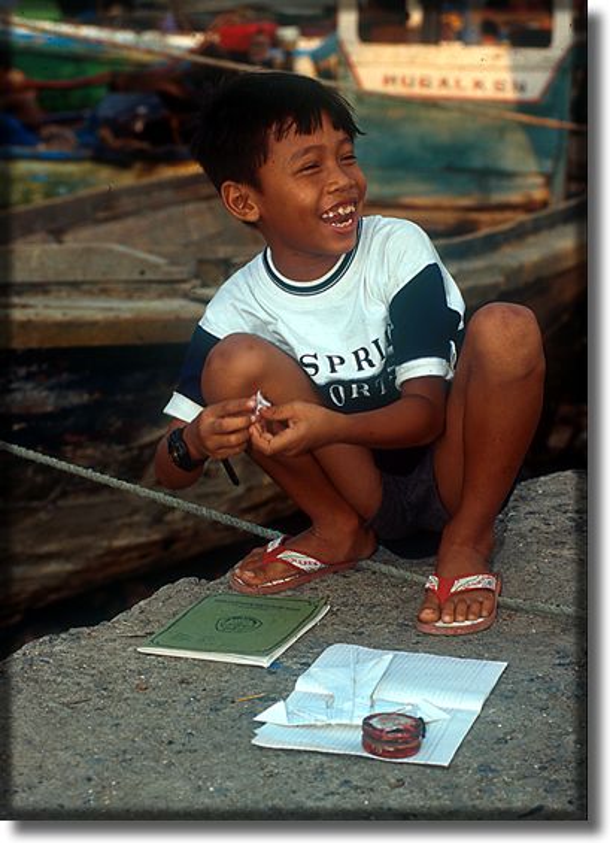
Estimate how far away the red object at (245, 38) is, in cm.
533.8
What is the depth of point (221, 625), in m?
2.18
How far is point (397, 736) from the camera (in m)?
1.74
